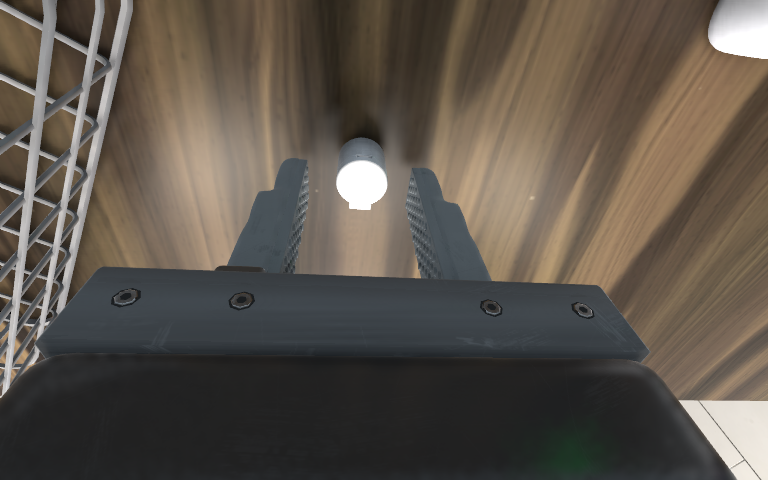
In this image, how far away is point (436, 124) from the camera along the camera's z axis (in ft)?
0.554

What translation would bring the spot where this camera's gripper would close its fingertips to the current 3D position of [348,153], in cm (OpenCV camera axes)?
(-0.4, -1.3, -0.2)

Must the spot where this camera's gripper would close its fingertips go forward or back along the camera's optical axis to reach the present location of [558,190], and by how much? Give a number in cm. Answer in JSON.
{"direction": "forward", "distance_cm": 3.3}

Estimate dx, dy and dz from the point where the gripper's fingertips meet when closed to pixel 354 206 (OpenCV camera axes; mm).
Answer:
(-2, 10, 3)

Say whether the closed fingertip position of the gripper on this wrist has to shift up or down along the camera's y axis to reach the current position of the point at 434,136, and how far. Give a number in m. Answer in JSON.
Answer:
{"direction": "up", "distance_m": 0.024}

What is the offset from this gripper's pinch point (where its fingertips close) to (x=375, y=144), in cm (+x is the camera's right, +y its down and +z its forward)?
(0.7, -1.9, 0.8)

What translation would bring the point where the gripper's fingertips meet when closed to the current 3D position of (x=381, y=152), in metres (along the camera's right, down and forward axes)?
(0.010, -0.016, 0.007)

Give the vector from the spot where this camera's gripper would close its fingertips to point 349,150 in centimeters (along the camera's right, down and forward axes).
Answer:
(-0.4, -1.5, 0.0)

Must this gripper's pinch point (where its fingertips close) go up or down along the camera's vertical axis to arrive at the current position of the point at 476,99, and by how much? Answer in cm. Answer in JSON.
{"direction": "up", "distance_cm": 3.8}

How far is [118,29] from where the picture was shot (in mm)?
135

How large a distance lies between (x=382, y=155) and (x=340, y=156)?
0.019 m

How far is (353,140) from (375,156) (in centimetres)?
1.8

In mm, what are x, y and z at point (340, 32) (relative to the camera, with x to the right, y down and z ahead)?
(-17, -83, 144)

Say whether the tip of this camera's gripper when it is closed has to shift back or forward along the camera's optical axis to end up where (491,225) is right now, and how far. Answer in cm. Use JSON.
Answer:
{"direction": "forward", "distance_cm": 4.4}

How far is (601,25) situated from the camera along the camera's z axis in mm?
148

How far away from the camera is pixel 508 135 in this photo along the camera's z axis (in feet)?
0.571

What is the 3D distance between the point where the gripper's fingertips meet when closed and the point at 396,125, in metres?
0.033

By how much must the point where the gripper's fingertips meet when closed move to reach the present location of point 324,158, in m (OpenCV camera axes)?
(-0.018, -0.014, 0.014)

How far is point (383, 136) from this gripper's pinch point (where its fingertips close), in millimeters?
28

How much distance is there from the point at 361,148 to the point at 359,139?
0.42 inches
